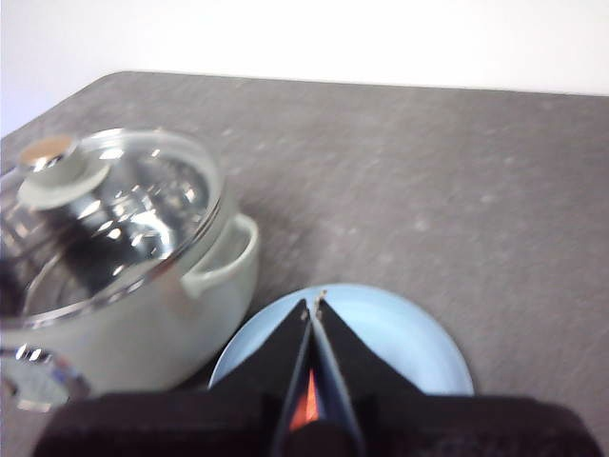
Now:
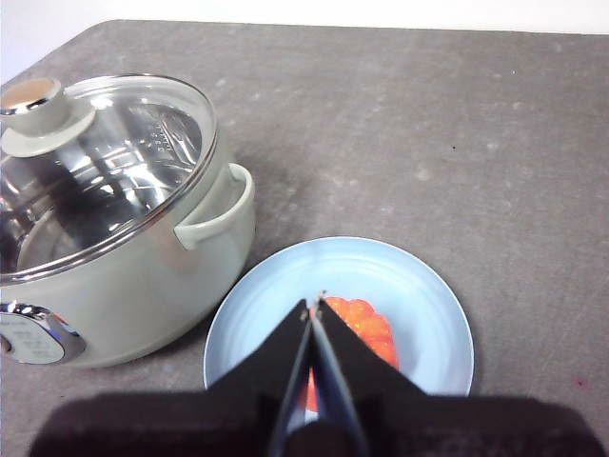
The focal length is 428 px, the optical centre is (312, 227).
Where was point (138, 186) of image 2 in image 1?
[145, 232]
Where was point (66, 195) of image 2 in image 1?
[74, 240]
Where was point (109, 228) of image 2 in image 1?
[114, 273]
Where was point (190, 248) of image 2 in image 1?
[196, 296]
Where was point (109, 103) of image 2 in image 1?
[122, 155]
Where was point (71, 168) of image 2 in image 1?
[81, 215]
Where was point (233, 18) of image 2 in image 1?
[240, 73]
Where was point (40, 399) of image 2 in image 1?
hidden
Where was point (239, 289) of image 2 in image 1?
[241, 337]
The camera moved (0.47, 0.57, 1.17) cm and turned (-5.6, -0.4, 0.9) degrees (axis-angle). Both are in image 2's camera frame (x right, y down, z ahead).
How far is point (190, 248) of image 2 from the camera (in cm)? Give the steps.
Match in image 1: (196, 296)
Lens distortion: small
With the camera's turn undone = (196, 296) rotated by (5.6, 0.4, -0.9) degrees = (201, 255)
Shift in x = 201 − 190 = 11 px
Pixels from centre = 201 − 312 = -111 px
Depth = (focal length × move right − pixels from centre × move ahead) / shift = (428 × 0.47 − (-111) × 1.17) / 11 = (201.16 − (-129.87)) / 11 = 331.03 / 11 = 30.1 cm
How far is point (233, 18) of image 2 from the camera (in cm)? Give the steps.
Match in image 1: (240, 73)
Lens distortion: small
With the camera's turn undone = (240, 73) rotated by (5.6, 0.4, -0.9) degrees = (237, 25)
Shift in y = 25 − 18 = 7 px, too small to triangulate
Depth ≈ 81.2 cm
